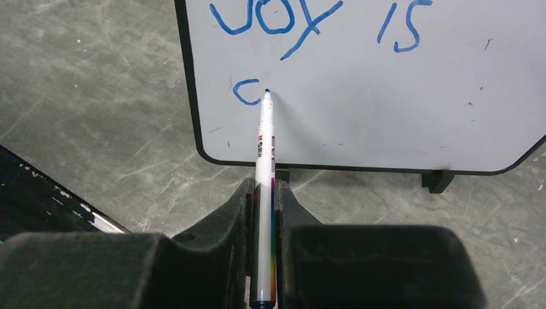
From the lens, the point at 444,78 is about 19 centimeters away.
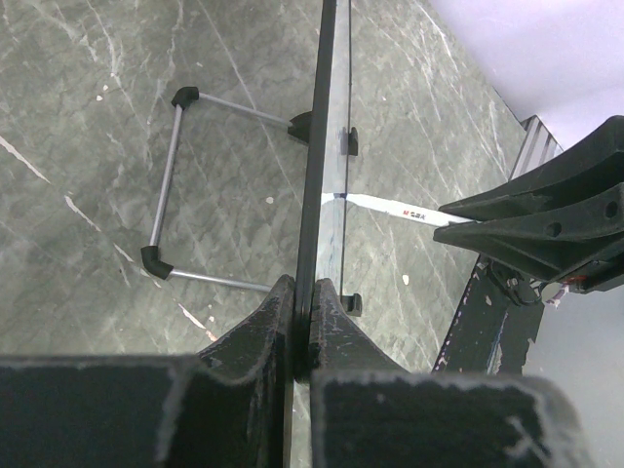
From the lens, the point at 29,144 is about 27 centimeters away.
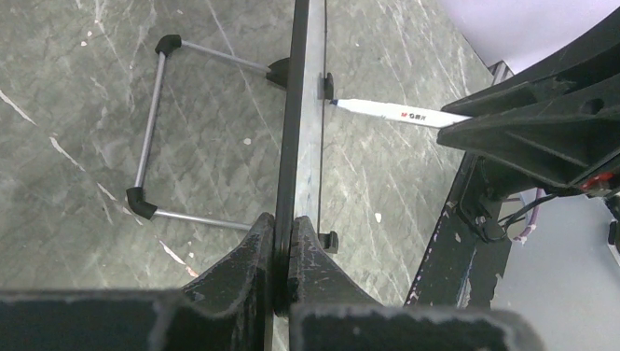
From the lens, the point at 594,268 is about 69 centimeters away.
